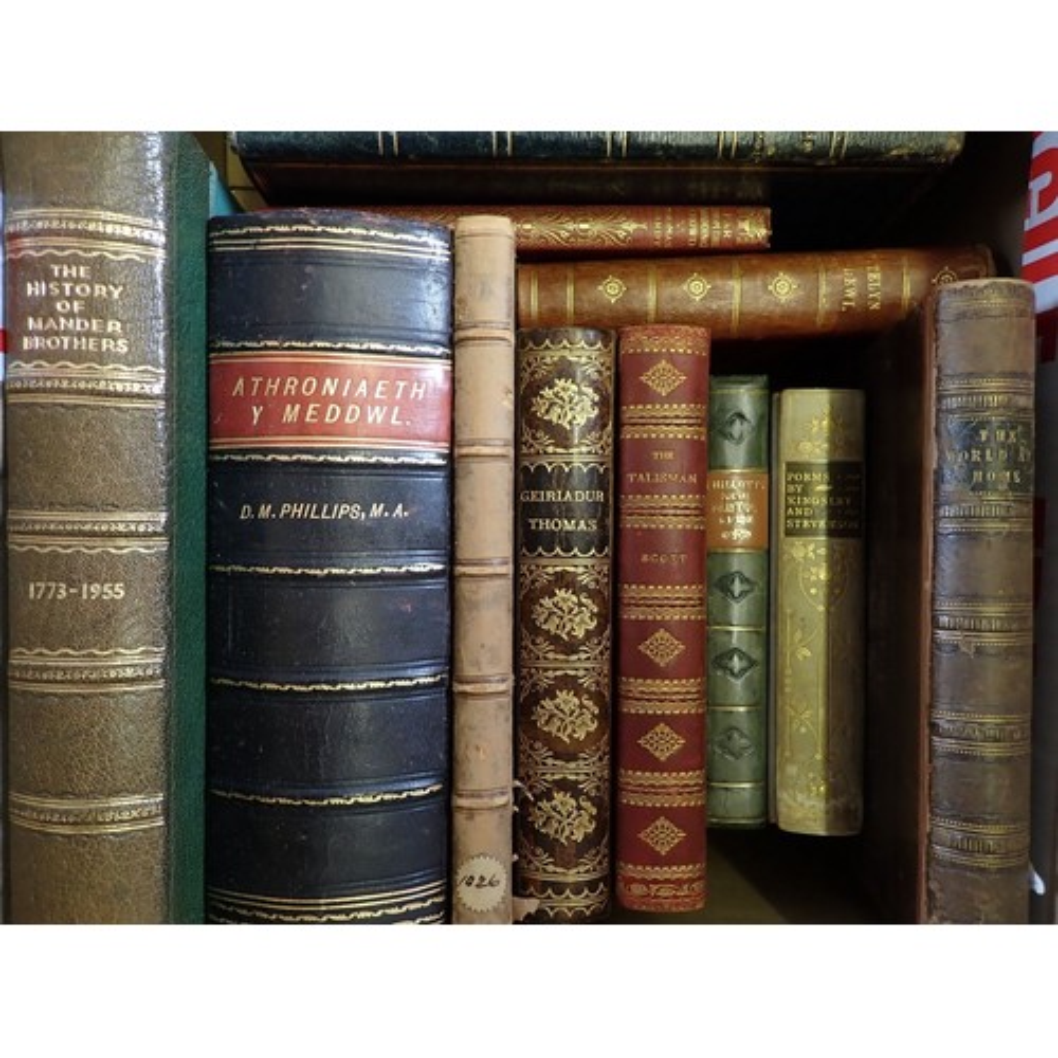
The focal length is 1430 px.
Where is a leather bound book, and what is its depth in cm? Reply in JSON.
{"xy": [604, 149], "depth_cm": 46.0}
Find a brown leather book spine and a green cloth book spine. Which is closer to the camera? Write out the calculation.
Brown leather book spine: at (483, 572), depth: about 43.6 cm
Green cloth book spine: at (737, 599), depth: about 49.4 cm
Compare the depths: 43.6 < 49.4
Closer: brown leather book spine
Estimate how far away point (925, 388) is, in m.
0.44
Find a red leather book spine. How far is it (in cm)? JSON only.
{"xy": [661, 618], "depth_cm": 46.5}
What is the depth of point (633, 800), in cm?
46.9
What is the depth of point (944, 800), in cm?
43.6
